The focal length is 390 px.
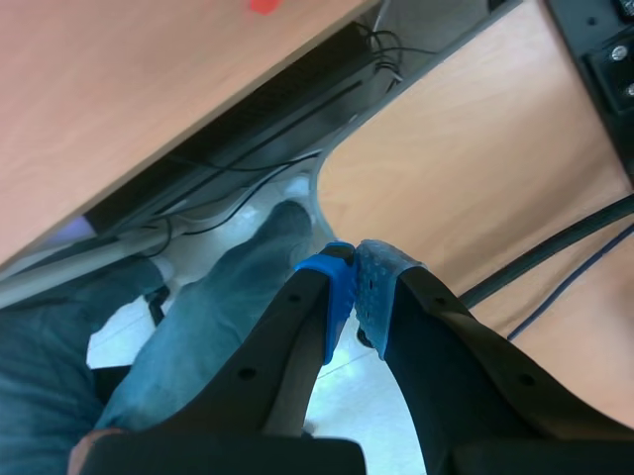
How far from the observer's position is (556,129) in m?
0.321

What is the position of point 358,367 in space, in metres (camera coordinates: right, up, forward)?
(0.116, -0.377, 1.197)

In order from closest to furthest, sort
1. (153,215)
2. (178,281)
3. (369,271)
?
(369,271) → (153,215) → (178,281)

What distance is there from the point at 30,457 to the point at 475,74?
0.884 metres

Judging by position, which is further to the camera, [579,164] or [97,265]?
[97,265]

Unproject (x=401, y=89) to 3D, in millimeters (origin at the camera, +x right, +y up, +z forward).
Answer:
(68, 131, 326)

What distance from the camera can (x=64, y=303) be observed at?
32.66 inches

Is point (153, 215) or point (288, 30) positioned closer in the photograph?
point (288, 30)

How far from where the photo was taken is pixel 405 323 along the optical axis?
99mm

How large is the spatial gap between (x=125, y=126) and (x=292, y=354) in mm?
378

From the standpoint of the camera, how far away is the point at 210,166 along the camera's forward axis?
1.799 ft

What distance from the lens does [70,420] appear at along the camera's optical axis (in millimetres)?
739

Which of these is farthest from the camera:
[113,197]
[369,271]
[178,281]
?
[178,281]

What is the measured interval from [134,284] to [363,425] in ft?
2.661

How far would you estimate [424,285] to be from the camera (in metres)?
0.098

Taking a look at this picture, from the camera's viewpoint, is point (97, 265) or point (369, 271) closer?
point (369, 271)

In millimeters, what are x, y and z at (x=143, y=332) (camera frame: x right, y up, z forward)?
(-559, -278, 1223)

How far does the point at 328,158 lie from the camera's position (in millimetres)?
346

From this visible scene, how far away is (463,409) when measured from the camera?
0.073 m

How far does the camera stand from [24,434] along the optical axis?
0.676 metres

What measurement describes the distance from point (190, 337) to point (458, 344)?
0.639m

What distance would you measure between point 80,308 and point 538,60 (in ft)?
3.059

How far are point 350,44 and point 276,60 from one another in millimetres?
172
